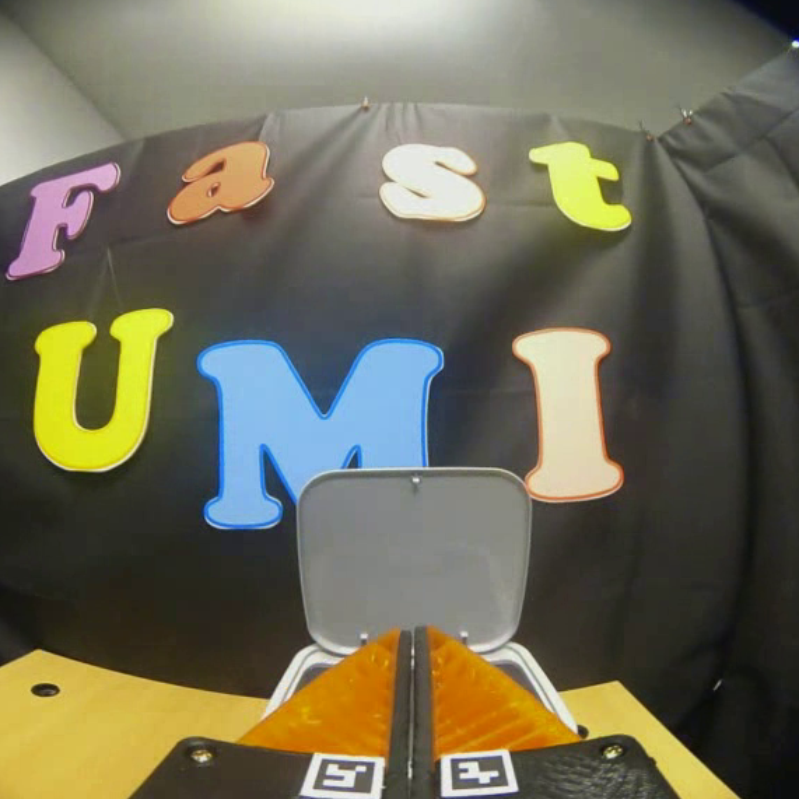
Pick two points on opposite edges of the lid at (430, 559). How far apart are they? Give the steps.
True span ≈ 19.6 cm
Opposite edges: (300, 561), (527, 558)
Span in the image = √((527 − 300)² + (561 − 558)²) = 227 px
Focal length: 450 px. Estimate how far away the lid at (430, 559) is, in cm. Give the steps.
Distance = focal length × true span ÷ span in the image = 450 × 19.6 ÷ 227 = 38.9 cm
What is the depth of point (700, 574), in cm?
64.1
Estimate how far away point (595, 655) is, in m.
0.641
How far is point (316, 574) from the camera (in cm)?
35.9
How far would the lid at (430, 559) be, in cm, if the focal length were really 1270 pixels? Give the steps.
Distance = focal length × true span ÷ span in the image = 1270 × 19.6 ÷ 227 = 109.7 cm
